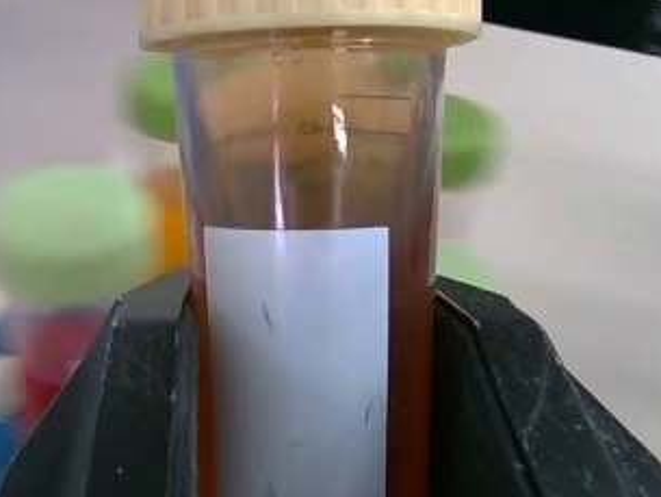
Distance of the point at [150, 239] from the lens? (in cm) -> 16.6
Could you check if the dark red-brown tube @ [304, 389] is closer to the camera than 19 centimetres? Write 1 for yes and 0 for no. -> 1
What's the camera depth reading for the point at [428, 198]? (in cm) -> 8.0
